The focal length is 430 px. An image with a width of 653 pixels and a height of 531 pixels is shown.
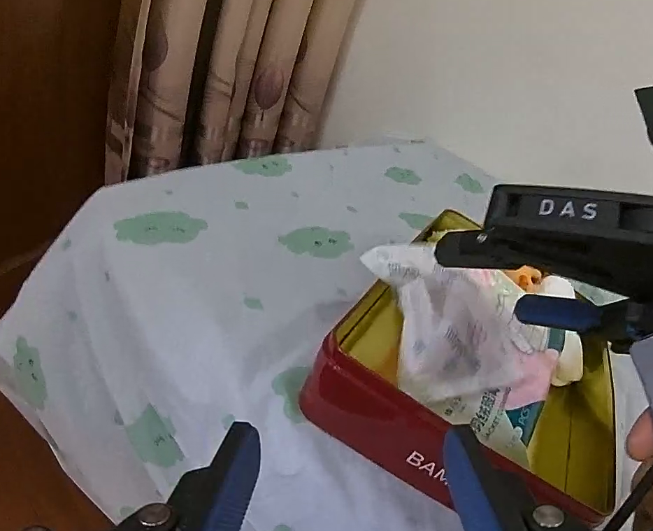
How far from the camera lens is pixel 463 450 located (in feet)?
0.314

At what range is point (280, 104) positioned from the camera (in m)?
0.790

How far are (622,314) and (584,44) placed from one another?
1.771 ft

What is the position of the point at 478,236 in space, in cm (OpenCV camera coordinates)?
(7.5, -1.5, 20.3)

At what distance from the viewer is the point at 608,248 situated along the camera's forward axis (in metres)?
0.126

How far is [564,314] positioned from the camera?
225 millimetres

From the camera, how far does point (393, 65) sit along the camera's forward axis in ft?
2.420

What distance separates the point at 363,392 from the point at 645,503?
0.437ft

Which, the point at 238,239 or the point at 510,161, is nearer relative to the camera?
the point at 238,239

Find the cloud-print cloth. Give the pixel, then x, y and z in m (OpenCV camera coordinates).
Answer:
(191,280), at (-0.089, 0.009, 0.272)

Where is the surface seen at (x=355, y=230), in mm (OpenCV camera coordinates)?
(26, -32, 389)

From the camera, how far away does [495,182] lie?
2.171 ft

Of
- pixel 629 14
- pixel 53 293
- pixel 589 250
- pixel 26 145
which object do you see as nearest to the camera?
pixel 589 250

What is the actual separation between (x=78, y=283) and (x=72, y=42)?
0.542m

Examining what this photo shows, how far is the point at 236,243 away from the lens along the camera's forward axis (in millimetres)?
318

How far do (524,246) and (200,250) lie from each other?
219 millimetres

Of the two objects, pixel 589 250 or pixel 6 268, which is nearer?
pixel 589 250

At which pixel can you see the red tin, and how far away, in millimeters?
(393, 428), 187 millimeters

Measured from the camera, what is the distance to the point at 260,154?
0.836m
